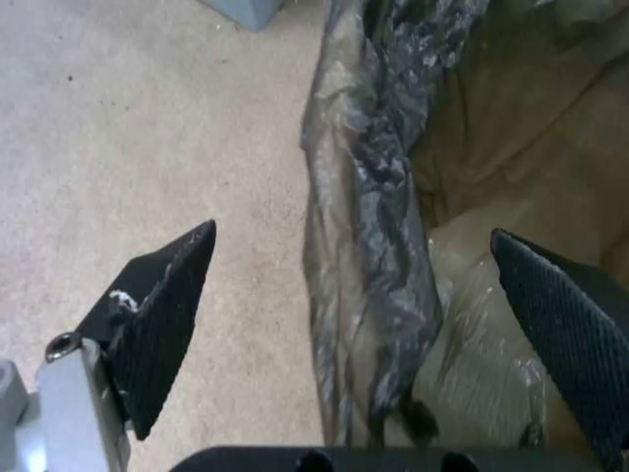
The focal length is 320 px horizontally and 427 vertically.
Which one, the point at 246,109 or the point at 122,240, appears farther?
the point at 246,109

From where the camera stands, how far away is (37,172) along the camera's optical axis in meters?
0.380

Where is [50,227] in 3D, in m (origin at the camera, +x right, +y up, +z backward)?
(-0.296, 0.014, -0.357)

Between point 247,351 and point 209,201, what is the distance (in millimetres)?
137

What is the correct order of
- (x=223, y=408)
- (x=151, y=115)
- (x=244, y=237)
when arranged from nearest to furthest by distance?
(x=223, y=408) < (x=244, y=237) < (x=151, y=115)

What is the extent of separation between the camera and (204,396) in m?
0.301

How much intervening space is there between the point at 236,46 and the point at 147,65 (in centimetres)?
12.2

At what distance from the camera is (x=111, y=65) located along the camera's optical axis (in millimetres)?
431

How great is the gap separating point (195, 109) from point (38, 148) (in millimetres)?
192

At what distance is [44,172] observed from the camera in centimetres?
38.0

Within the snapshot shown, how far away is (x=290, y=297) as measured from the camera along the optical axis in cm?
33.1

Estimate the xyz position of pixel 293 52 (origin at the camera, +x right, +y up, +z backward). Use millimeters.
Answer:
(-30, 194, -435)

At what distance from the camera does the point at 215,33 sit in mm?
447

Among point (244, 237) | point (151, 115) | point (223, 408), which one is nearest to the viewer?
point (223, 408)

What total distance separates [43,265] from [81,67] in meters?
0.216

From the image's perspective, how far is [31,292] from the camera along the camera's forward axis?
334 mm

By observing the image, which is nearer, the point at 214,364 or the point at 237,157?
the point at 214,364

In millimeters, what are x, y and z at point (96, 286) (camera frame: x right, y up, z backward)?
(-230, -34, -336)

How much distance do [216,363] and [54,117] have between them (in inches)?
12.92

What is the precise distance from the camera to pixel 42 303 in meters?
0.331

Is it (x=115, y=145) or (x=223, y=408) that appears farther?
(x=115, y=145)

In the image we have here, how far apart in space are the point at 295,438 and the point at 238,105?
0.981 feet

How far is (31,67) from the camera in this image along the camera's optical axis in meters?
0.431
